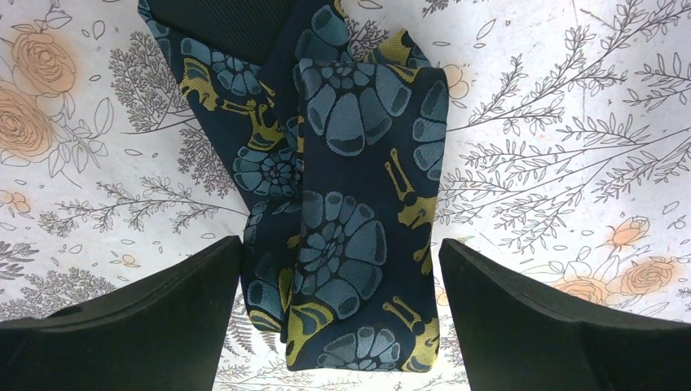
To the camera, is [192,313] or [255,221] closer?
[192,313]

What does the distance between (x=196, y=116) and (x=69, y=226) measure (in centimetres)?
11.9

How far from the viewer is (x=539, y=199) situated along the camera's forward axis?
179 millimetres

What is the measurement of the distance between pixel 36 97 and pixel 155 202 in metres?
0.071

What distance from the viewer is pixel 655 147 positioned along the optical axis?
16.3 cm

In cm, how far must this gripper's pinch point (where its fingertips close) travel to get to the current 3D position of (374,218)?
2.5

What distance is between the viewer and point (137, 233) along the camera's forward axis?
204 mm

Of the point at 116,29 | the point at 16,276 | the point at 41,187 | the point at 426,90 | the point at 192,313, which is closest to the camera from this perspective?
the point at 192,313

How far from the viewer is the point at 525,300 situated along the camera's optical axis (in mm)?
82

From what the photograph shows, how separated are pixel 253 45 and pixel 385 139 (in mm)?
70

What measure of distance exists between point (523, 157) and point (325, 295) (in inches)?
4.53

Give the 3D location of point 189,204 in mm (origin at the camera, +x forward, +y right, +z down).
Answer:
(192, -87, 3)

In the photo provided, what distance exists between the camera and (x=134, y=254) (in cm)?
21.3

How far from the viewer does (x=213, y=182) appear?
0.184 meters

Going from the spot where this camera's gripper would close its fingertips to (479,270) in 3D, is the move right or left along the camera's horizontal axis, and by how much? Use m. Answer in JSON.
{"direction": "right", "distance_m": 0.043}

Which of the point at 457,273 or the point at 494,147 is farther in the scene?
the point at 494,147

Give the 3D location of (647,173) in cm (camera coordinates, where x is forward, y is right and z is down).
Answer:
(16.9, 14.6, -1.3)

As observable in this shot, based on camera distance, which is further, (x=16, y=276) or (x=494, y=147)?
(x=16, y=276)

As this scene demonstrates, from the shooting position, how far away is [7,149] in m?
0.180

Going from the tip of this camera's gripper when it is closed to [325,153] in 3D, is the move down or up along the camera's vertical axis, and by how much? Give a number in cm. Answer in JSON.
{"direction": "up", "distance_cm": 3.5}

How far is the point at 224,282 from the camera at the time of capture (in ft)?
0.418

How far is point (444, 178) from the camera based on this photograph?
0.176 meters

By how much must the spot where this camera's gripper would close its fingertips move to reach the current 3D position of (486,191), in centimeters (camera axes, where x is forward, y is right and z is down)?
(3.0, 7.4, -2.3)

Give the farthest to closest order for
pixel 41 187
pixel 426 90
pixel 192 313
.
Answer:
pixel 41 187 → pixel 426 90 → pixel 192 313

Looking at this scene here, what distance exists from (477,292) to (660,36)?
130 millimetres

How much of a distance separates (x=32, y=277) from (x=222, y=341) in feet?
0.622

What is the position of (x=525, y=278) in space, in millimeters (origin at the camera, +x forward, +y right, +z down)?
(98, 50, 22)
